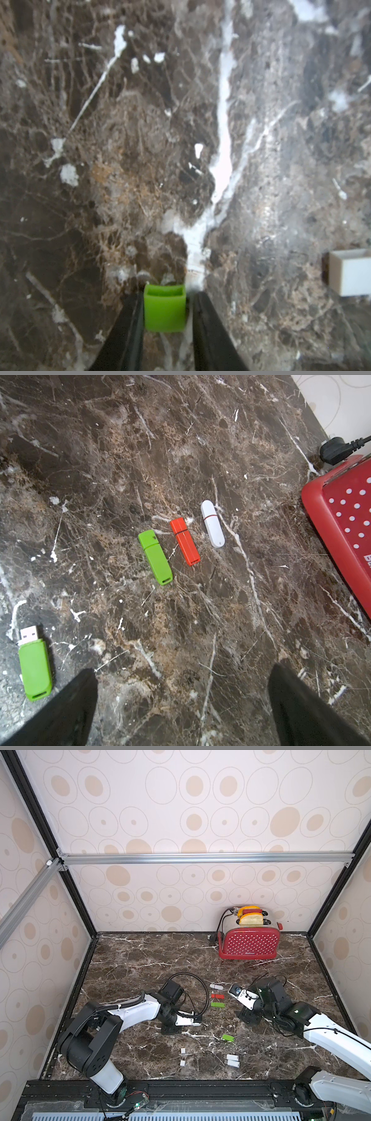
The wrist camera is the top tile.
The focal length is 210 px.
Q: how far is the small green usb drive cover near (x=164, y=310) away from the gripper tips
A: 0.005 m in a straight line.
